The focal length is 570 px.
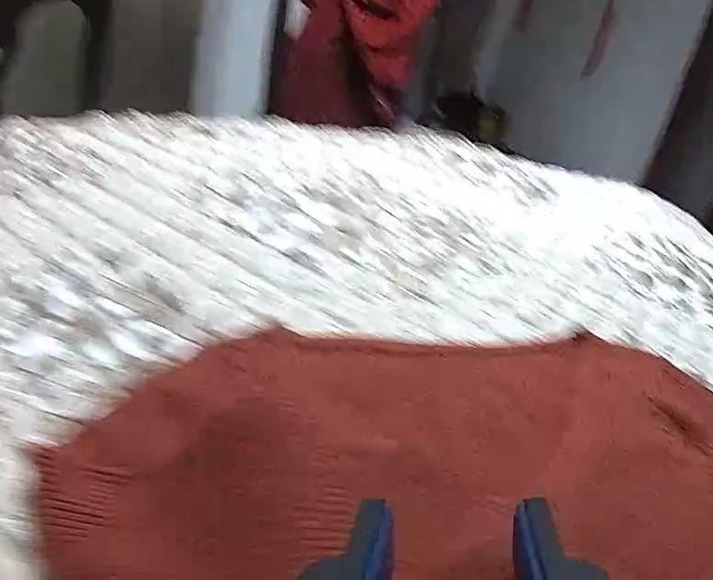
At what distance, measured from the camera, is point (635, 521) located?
8.75 inches

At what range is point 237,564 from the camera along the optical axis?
0.590 feet

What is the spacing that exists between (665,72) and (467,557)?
8.355 feet

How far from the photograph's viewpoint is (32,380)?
0.25 m

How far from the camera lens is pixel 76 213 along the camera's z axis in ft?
1.26

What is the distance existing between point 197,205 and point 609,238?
38.3 centimetres

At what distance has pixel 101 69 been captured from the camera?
655mm

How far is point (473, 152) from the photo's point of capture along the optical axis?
0.64 metres

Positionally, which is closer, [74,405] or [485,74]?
[74,405]

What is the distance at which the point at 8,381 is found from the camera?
245 mm

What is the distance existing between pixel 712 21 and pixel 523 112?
1219mm

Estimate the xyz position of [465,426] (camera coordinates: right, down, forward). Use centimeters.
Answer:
(5.2, 6.5, 26.4)

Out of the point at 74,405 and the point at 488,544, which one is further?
the point at 74,405

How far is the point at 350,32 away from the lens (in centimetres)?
109.6

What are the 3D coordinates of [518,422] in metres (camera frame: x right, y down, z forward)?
(0.081, 0.066, 0.271)

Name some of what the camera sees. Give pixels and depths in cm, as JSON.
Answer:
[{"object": "sweater", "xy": [457, 432], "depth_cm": 25.9}]

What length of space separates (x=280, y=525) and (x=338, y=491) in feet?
0.10

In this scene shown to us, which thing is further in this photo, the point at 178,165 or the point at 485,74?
the point at 485,74
